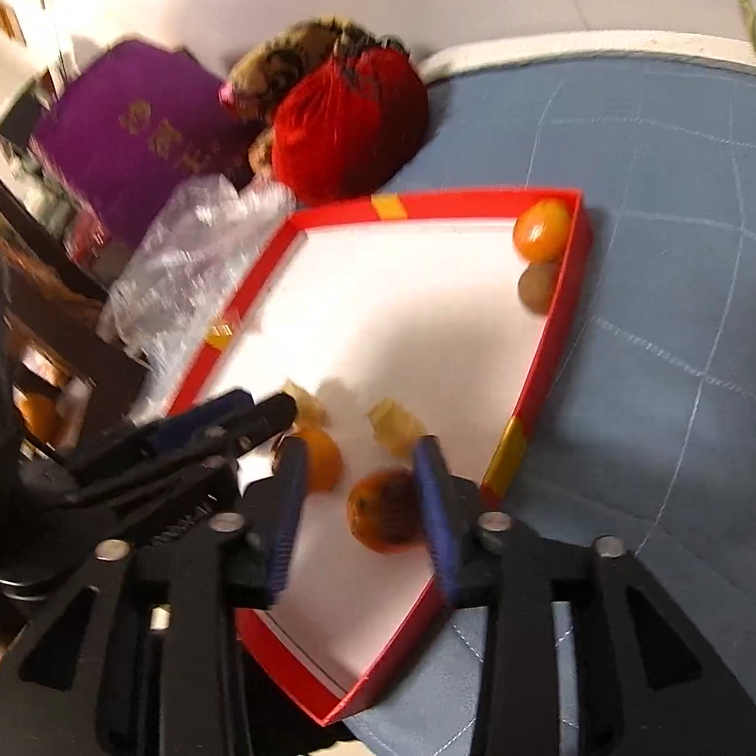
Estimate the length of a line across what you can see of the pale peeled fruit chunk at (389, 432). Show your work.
Real size ≈ 1.9 cm
Edge pixels: (380, 444), (408, 411)
Apparent size = √((408 − 380)² + (444 − 411)²) = 43 px
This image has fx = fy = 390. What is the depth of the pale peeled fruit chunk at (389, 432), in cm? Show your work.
Distance = focal length × real size / apparent size = 390 × 1.9 / 43 = 17.2 cm
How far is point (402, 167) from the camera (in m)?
0.309
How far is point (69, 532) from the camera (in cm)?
7.6
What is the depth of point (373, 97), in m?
0.267
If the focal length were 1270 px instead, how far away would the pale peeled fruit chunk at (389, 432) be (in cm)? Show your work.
Distance = focal length × real size / apparent size = 1270 × 1.9 / 43 = 56.1 cm
